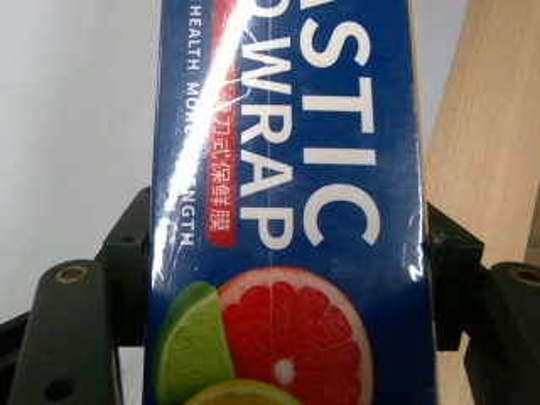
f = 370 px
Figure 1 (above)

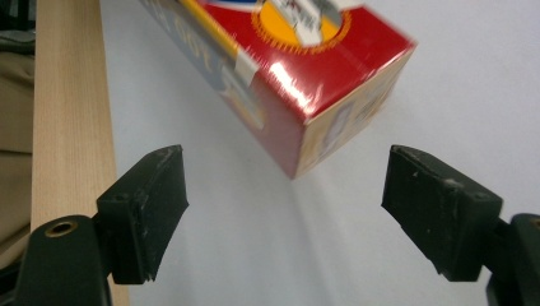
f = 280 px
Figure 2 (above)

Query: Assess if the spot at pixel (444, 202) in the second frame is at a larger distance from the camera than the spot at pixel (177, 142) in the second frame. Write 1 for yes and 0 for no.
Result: 0
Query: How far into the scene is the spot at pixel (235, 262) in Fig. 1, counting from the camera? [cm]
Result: ~7.1 centimetres.
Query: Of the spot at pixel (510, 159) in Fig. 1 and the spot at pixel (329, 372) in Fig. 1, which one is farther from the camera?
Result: The spot at pixel (510, 159) in Fig. 1.
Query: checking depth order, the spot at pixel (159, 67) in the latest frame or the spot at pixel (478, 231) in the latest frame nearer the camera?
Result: The spot at pixel (478, 231) in the latest frame.
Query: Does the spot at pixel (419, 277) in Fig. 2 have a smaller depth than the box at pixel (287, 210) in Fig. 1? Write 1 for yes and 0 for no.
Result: 0
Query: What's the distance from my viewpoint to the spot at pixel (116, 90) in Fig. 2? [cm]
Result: ~23.5 centimetres.
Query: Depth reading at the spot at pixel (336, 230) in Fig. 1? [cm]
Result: ~7.4 centimetres.
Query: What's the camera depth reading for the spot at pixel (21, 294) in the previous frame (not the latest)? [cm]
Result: ~16.1 centimetres.
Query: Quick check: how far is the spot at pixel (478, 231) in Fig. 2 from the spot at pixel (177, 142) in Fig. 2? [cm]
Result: ~18.9 centimetres.
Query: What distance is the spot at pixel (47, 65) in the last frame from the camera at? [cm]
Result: ~25.5 centimetres.
